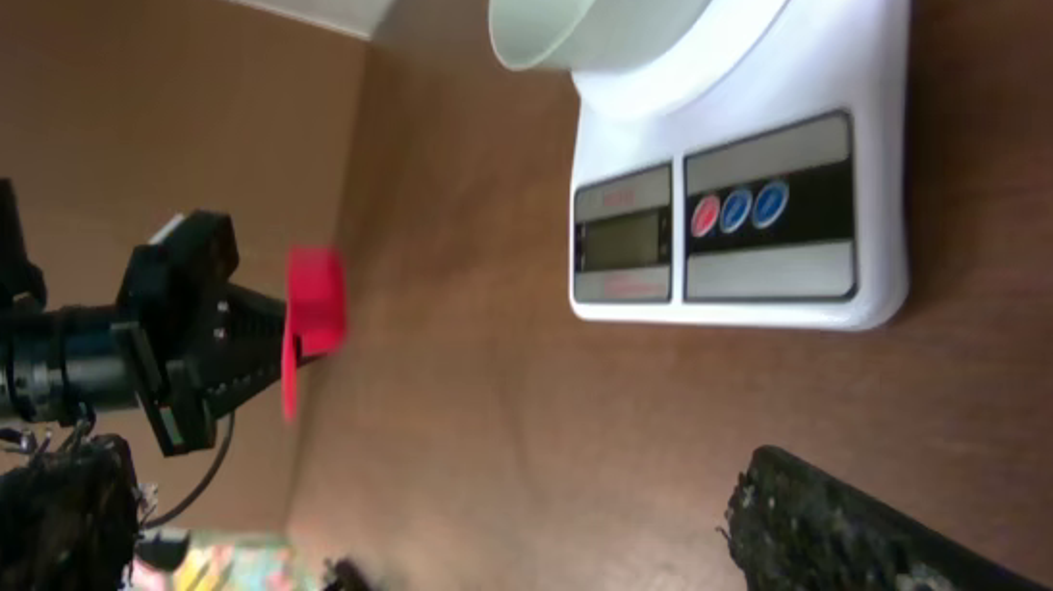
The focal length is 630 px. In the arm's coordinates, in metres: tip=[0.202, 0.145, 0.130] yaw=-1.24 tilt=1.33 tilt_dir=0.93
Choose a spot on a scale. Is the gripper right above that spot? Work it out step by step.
Scale: pixel (740, 174)
Where the gripper would land: (1010, 514)
Offset right in the image: about -0.029 m
Offset up in the image: about 0.108 m
Image right, in the arm's axes = (cos(yaw), sin(yaw)) = (cos(-1.24), sin(-1.24)) = (0.325, -0.946)
Image up, in the arm's axes = (-sin(yaw), cos(yaw)) = (0.946, 0.325)
Move = offset right * image right + offset up * image up = -0.029 * (0.325, -0.946) + 0.108 * (0.946, 0.325) = (0.093, 0.063) m
Goal = tip + move = (0.202, 0.145) + (0.093, 0.063) = (0.295, 0.208) m
Distance to move = sqrt(0.093^2 + 0.063^2) = 0.112 m
Lined up (within 0.02 m)? 0.112 >= 0.02, so no
